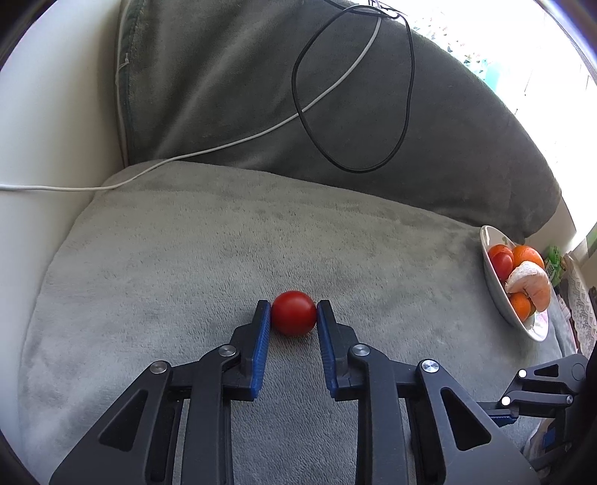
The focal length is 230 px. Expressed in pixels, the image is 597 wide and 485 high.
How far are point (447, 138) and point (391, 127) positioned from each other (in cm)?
7.9

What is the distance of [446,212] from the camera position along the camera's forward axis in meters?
0.293

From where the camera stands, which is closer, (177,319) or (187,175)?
(177,319)

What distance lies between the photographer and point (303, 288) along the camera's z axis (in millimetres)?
145

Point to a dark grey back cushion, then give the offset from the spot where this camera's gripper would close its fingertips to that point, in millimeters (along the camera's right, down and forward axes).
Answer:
(261, 86), offset (-29, -176, 33)

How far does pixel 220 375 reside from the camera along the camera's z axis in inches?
2.59

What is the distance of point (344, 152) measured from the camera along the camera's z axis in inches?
8.78

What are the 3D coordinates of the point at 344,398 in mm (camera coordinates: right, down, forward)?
(18, 53, 67)

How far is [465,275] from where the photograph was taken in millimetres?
198

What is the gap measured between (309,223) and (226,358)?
0.130m

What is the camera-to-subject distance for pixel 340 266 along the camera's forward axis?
16.4cm

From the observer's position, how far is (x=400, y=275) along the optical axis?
0.174m

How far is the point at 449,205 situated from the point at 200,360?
1.177 ft

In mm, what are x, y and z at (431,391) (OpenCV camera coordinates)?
(44, 45, 52)

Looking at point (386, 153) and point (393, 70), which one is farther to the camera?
point (386, 153)

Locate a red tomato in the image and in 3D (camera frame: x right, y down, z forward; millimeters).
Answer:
(293,312), at (0, 33, 114)

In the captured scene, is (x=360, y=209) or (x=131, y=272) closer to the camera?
(x=131, y=272)

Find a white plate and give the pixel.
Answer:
(496, 294)

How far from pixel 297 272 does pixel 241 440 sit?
4.25 inches

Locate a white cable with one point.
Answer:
(223,146)

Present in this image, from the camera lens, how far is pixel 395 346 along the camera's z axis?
133 millimetres
